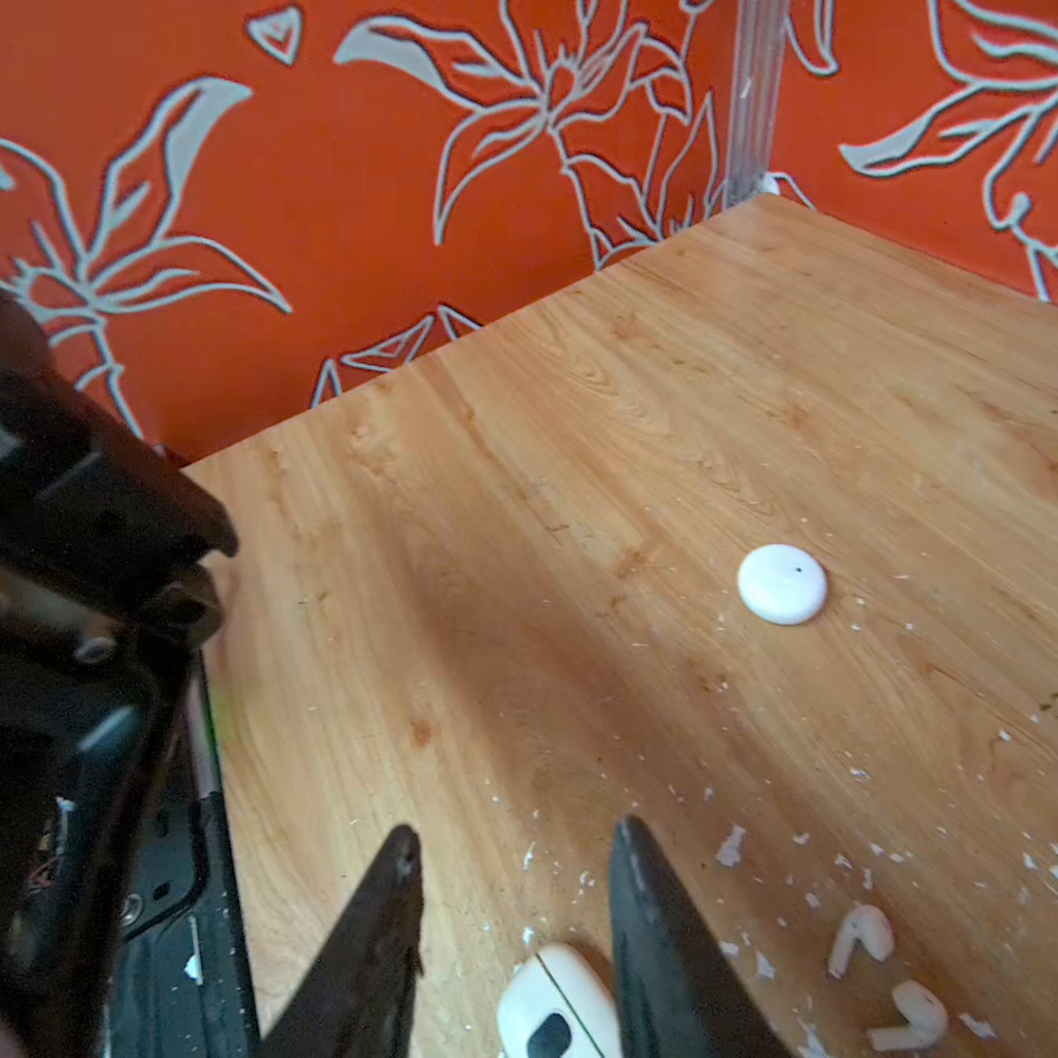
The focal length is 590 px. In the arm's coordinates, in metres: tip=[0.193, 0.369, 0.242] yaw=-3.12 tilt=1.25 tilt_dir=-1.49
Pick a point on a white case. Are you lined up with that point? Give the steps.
White case: at (555, 1003)
Spot straight below the gripper: (610, 1023)
Error right in the picture ≈ -0.020 m
Error up in the picture ≈ 0.004 m
Picture right, in the arm's axes = (cos(yaw), sin(yaw)) = (cos(-3.12), sin(-3.12)) = (-1.000, -0.022)
Picture up, in the arm's axes = (-sin(yaw), cos(yaw)) = (0.022, -1.000)
Move = error right × picture right + error up × picture up = -0.020 × (-1.000, -0.022) + 0.004 × (0.022, -1.000) = (0.020, -0.004) m
New position = tip + move = (0.193, 0.369) + (0.020, -0.004) = (0.213, 0.365) m
Distance to move = √(0.020² + (-0.004)²) = 0.02040 m
Lined up (within 0.02 m)? 0.02040 ≥ 0.02, so no
